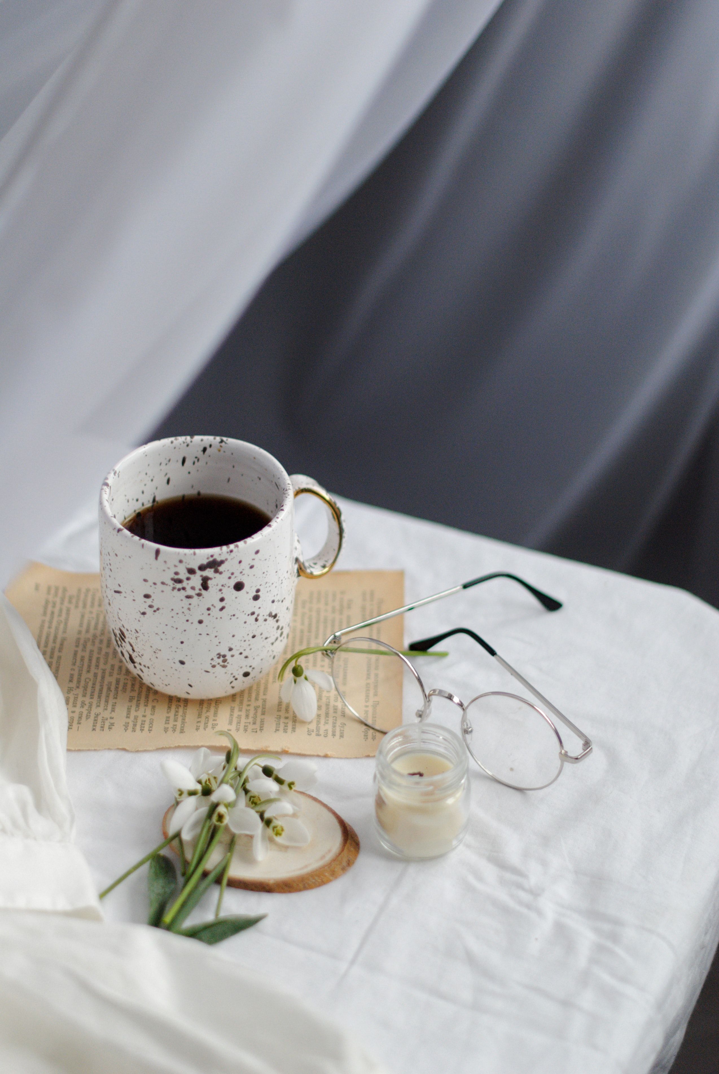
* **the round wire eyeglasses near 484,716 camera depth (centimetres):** 65.3
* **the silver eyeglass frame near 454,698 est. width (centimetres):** 12.5
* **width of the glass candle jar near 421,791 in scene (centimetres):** 3.9
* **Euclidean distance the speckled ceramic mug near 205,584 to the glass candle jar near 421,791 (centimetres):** 12.7
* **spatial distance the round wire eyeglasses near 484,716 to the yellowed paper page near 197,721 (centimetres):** 13.4
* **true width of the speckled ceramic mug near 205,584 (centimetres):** 10.3
